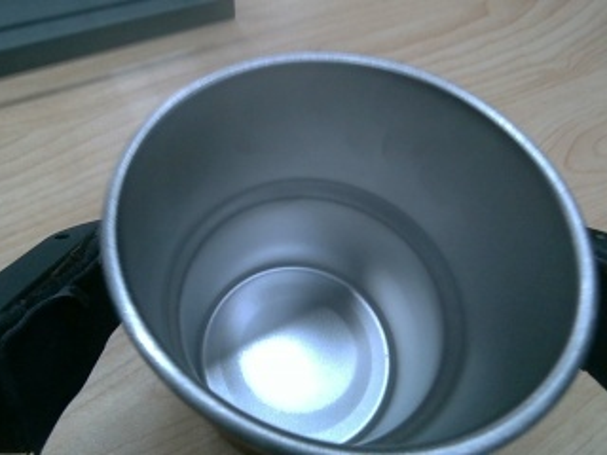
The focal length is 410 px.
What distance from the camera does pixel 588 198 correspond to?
19.8 centimetres

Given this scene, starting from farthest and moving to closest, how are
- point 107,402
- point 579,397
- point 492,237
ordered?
point 579,397 > point 107,402 > point 492,237

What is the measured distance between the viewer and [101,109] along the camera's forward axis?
19.1 centimetres

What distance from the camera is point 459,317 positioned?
0.295 ft

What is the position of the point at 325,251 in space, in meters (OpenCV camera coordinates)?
(0.006, 0.007, 0.114)

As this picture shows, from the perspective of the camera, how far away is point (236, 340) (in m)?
0.112

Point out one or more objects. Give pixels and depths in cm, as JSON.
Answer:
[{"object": "cup", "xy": [344, 256], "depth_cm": 11.3}]

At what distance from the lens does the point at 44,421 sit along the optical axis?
0.063 meters

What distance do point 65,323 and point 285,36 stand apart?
21.8cm

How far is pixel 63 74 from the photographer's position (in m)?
0.201

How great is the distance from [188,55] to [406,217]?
17.6 centimetres

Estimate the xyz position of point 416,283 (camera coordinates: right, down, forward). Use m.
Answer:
(0.027, 0.014, 0.102)

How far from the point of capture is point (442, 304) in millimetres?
95

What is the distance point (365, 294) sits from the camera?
0.117m

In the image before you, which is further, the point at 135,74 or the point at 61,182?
the point at 135,74

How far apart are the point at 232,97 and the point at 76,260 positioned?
4.1 cm

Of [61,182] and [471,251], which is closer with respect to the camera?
[471,251]

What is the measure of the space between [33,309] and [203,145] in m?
0.041
